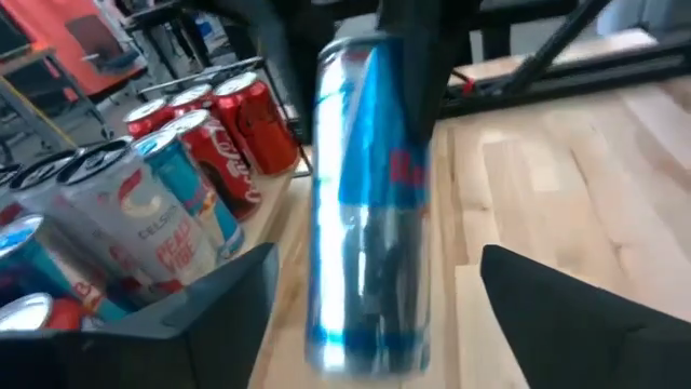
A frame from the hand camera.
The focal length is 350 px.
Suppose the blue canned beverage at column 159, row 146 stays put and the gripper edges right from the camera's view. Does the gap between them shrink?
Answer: no
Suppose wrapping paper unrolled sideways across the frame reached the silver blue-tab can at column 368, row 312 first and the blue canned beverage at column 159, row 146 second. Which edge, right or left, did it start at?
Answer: right
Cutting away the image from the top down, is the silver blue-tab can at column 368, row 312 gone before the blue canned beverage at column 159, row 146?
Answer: no
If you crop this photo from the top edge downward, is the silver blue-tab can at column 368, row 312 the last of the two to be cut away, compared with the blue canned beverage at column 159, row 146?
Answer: yes
